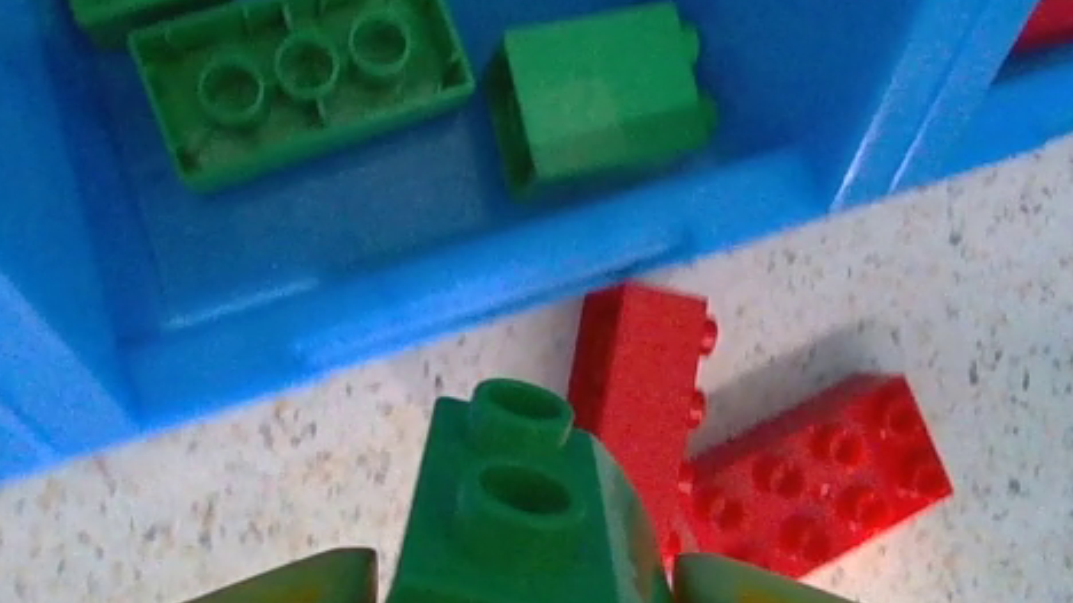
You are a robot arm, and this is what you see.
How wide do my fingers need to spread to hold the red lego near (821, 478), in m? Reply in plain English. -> Around 0.033 m, I'd say.
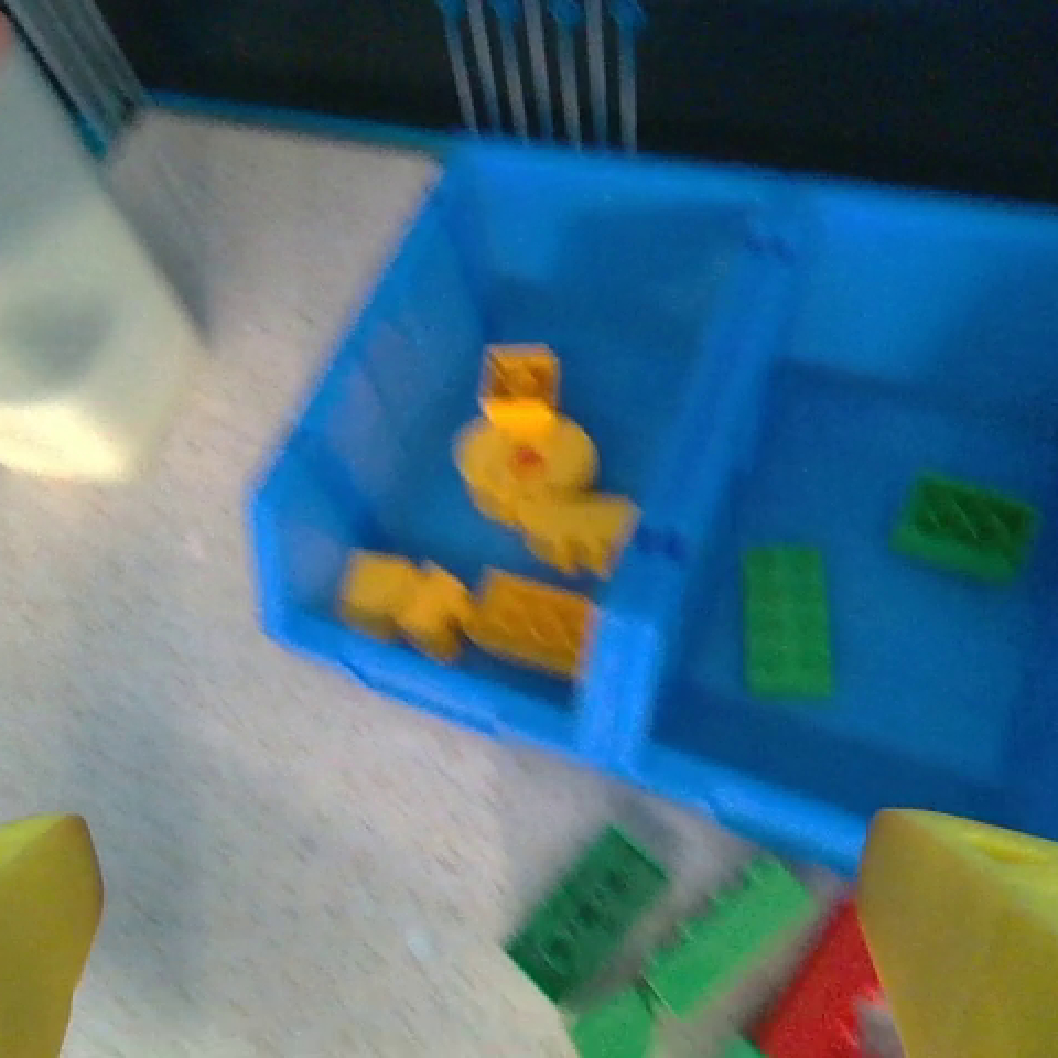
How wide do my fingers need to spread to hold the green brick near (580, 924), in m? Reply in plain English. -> Around 0.031 m, I'd say.
